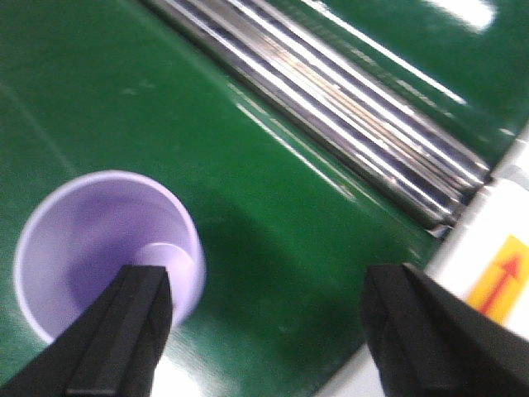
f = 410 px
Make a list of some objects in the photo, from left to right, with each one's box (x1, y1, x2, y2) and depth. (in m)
1. purple cup: [14, 170, 205, 342]; 0.213 m
2. metal rail: [145, 0, 488, 228]; 0.314 m

